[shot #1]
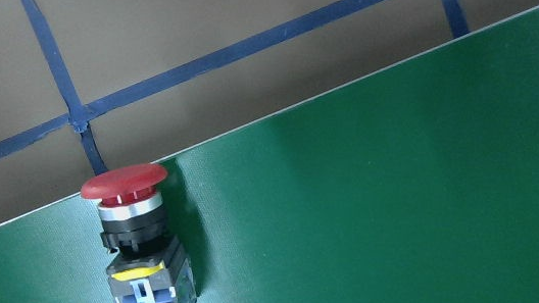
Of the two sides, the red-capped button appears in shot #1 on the left.
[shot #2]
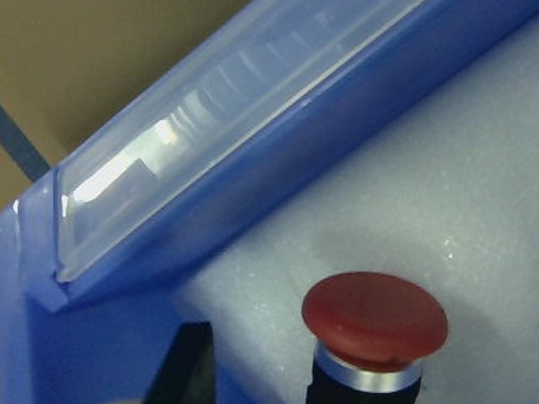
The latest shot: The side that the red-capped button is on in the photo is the right.
